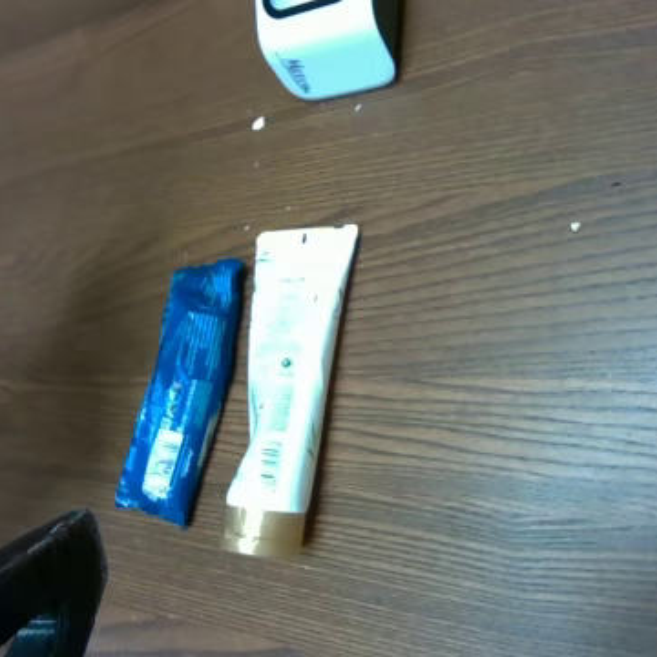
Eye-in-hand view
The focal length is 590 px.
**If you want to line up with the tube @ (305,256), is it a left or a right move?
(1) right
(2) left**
(2) left

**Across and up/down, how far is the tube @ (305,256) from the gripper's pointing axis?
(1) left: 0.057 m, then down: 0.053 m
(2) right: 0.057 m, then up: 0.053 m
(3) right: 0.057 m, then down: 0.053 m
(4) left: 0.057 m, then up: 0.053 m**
(1) left: 0.057 m, then down: 0.053 m

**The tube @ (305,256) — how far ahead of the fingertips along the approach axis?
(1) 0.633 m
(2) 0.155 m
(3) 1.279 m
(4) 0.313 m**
(4) 0.313 m

